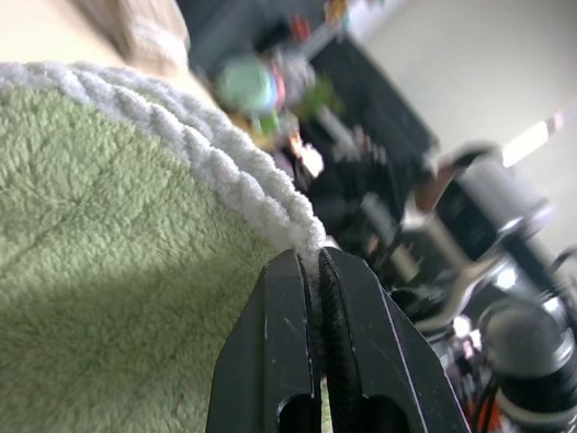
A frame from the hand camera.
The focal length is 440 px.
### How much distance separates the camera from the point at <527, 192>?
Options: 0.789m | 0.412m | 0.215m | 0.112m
0.215m

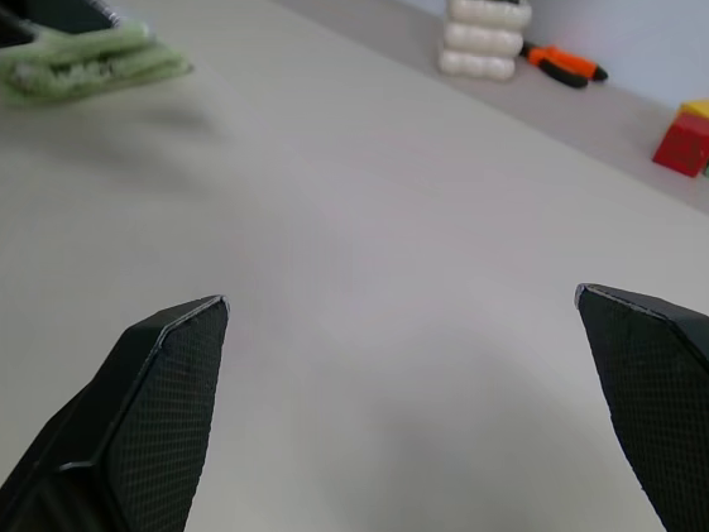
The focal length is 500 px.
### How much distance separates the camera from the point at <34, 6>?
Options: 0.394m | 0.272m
0.272m

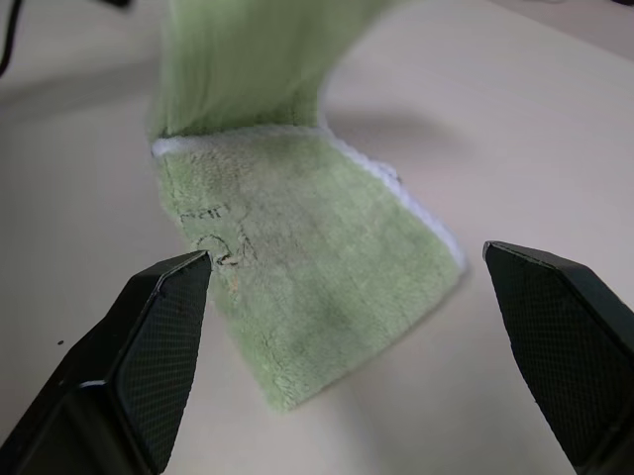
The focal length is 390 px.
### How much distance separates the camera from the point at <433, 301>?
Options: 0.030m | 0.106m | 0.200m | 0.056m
0.200m

